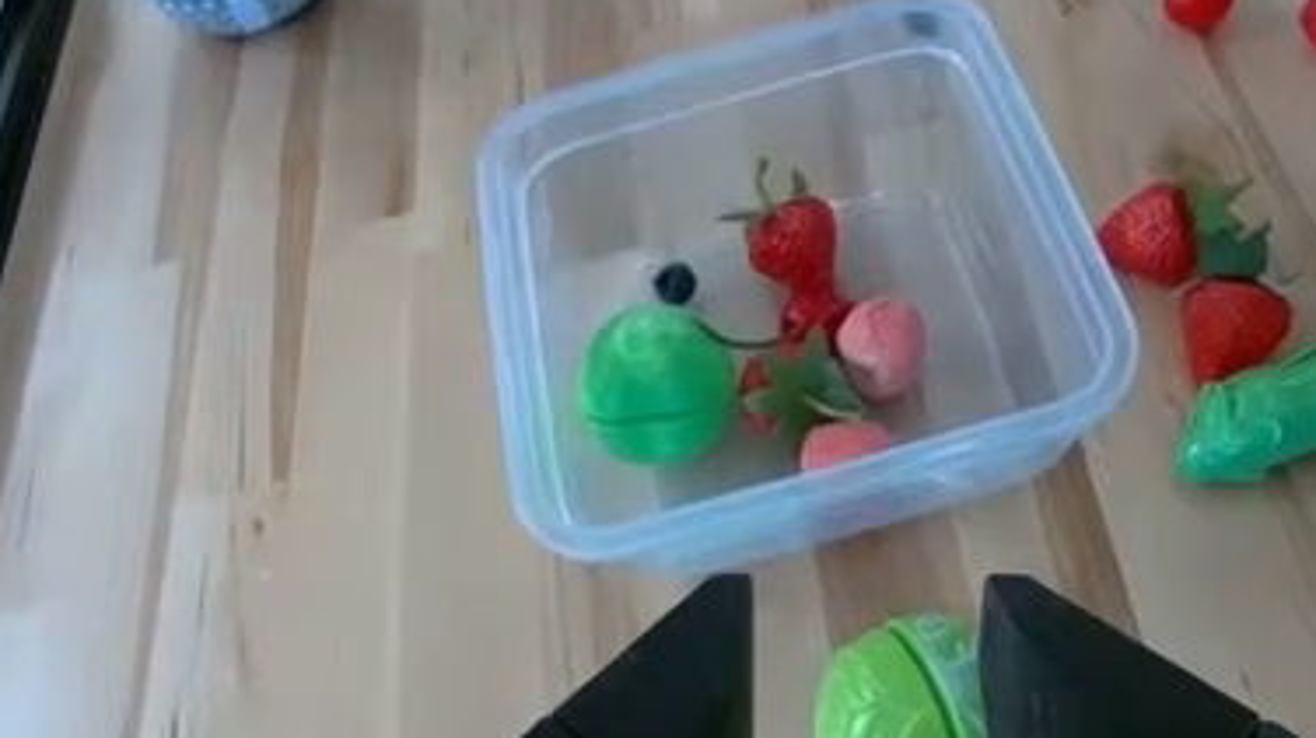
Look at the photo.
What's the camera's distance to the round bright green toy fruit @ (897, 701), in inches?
It's about 11.5 in away.
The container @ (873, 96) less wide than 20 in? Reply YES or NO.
YES.
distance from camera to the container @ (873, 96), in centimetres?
39.7 cm from the camera.
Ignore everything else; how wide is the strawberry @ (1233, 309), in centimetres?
Approximately 3.1 cm.
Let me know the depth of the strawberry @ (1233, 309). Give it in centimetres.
It's 34.2 cm away.
